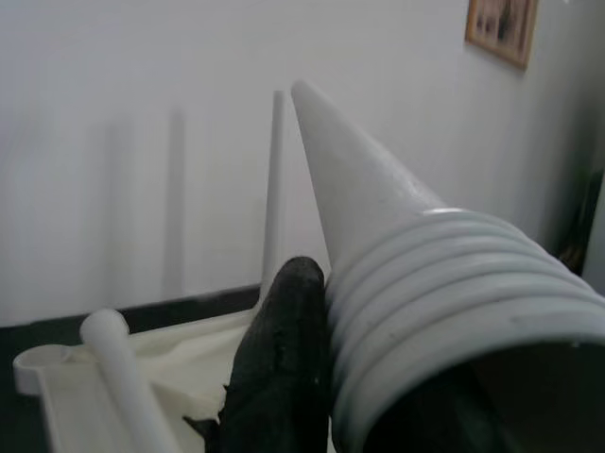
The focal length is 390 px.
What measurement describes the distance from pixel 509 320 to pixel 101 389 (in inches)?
18.67

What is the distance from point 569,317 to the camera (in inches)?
2.46

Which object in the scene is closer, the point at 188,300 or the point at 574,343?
the point at 574,343

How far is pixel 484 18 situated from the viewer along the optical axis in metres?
0.976

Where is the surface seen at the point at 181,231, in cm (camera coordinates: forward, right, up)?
(66.2, -21.4, -0.9)

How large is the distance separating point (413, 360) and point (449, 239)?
0.071ft

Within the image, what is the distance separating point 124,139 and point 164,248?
18.8 centimetres

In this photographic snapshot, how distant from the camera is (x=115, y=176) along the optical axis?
1.912ft

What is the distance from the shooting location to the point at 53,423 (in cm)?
37.9

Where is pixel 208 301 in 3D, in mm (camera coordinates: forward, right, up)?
(709, -180, -139)

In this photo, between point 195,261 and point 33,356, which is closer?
point 33,356

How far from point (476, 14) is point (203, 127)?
771 millimetres

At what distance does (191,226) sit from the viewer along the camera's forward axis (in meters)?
0.670

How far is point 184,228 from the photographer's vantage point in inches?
26.17

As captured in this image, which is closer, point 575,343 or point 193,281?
point 575,343

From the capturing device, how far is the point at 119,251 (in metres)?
0.608

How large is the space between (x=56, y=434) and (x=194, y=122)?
0.461 metres

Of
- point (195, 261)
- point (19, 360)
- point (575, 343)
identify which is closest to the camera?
point (575, 343)

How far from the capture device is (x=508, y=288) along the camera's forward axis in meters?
0.069

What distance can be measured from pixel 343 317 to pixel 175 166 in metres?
0.616

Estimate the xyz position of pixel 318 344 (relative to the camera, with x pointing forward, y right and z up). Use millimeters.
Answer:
(66, 2, -21)

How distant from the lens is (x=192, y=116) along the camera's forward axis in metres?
0.629

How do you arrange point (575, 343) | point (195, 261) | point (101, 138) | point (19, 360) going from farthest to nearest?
point (195, 261), point (101, 138), point (19, 360), point (575, 343)
